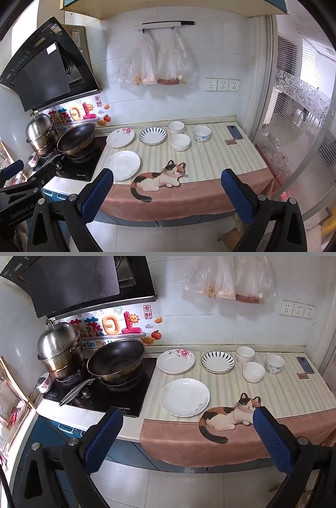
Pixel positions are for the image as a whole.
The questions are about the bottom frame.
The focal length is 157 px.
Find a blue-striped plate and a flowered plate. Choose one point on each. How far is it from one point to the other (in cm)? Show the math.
Blue-striped plate: at (217, 362), depth: about 82.3 cm
Flowered plate: at (175, 361), depth: about 85.0 cm
Difference in the image plane: about 22.8 cm
Depth difference = 85.0 - 82.3 = 2.7 cm
Distance = sqrt(difference in the image plane^2 + depth difference^2) = sqrt(22.8^2 + 2.7^2) = 23.0 cm
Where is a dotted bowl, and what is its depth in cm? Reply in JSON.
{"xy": [275, 364], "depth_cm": 73.5}
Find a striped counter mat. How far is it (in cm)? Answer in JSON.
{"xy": [289, 392], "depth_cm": 61.6}
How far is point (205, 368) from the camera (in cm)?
78.6
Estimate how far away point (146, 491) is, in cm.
83.8
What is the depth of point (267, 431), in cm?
9.0
